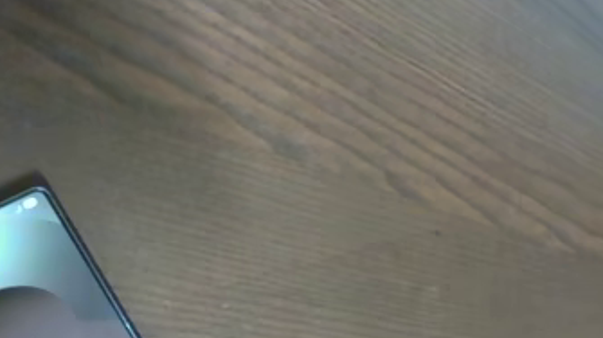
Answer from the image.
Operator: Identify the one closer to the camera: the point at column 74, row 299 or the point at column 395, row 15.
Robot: point at column 74, row 299
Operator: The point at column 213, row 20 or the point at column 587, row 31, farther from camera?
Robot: point at column 587, row 31
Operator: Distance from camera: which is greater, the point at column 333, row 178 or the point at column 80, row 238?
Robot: point at column 333, row 178
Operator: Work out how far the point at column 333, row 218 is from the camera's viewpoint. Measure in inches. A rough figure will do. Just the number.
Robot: 13
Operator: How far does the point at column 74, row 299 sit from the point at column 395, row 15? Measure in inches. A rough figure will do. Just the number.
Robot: 10
